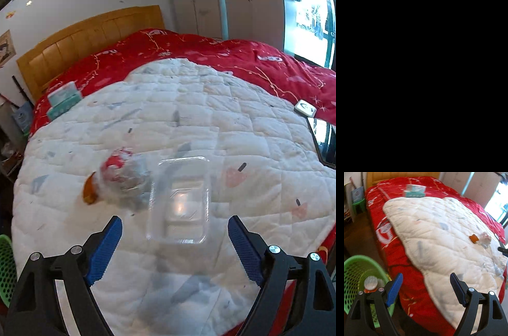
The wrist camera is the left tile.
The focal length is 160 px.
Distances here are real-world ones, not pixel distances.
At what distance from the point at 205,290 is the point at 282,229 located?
0.101 meters

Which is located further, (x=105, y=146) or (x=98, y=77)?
(x=98, y=77)

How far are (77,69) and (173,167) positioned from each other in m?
1.455

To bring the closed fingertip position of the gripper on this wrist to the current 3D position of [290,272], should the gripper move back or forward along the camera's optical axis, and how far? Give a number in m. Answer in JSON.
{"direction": "back", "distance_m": 0.079}

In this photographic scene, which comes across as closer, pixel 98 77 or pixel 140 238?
pixel 140 238

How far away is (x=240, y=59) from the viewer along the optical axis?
0.641 metres

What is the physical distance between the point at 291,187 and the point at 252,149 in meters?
0.074

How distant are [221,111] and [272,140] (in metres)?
0.125

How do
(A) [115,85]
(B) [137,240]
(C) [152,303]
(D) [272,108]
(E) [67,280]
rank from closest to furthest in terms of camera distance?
(E) [67,280]
(C) [152,303]
(B) [137,240]
(D) [272,108]
(A) [115,85]

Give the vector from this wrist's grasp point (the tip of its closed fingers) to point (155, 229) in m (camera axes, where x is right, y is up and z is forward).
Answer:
(-0.020, -0.024, 0.037)

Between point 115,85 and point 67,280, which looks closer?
point 67,280

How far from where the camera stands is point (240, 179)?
0.167 metres

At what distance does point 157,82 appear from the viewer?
1.555 feet

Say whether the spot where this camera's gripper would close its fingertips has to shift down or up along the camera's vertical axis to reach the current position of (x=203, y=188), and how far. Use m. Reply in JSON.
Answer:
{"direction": "up", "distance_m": 0.020}

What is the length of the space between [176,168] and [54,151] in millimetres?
304

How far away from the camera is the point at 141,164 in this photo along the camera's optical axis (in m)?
0.172

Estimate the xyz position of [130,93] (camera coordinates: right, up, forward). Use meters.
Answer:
(-0.116, 0.228, 0.437)

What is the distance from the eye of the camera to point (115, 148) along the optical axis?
28.0 cm

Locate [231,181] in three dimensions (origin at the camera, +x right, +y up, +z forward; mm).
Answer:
(72, -15, 169)

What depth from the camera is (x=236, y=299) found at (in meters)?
0.102

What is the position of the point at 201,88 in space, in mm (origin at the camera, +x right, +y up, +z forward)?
(89, 220, 391)

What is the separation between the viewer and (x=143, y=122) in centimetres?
30.9

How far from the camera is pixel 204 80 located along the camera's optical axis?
432 millimetres

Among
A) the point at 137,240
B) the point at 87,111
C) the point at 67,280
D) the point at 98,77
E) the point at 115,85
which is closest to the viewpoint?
the point at 67,280

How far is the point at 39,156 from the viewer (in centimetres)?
30.9

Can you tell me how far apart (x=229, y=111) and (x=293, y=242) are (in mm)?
269

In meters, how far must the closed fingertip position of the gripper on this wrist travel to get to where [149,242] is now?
0.053
